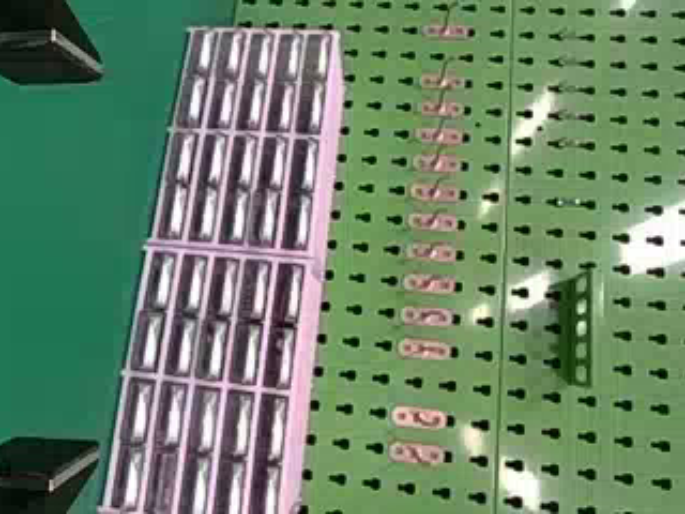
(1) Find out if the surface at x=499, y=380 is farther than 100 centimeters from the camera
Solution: Nope
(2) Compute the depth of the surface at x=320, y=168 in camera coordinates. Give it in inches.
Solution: 24.4
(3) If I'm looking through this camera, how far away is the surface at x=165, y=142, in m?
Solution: 0.630
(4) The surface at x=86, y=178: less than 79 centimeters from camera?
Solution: Yep
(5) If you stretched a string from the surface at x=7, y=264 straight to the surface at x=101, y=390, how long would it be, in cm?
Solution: 20.7
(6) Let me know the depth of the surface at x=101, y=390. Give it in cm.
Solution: 52.2
